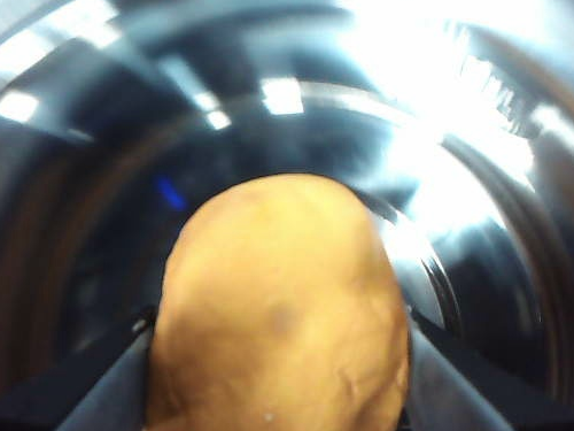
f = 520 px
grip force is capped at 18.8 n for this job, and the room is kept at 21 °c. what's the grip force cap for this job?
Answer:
18.8 n
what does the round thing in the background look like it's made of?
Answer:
it looks like shiny, reflective metal.
Tell me the distance from the viewpoint to the spot at pixel (x=519, y=10). (Unit: centimetres) Just the number.
Answer:
12.2
what depth is the potato @ (x=278, y=331) at
(Unit: centimetres) Just the number.
Answer:
9.5
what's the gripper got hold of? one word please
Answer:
potato
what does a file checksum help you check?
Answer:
it helps you check that a file hasn't been changed or corrupted.
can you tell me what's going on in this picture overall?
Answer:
an orange-brown lump that looks like a potato is up close to the camera, between dark gripper parts at the bottom. behind it is a round, shiny metal surface with bright reflections and a small blue spot. the background is pretty blurry.
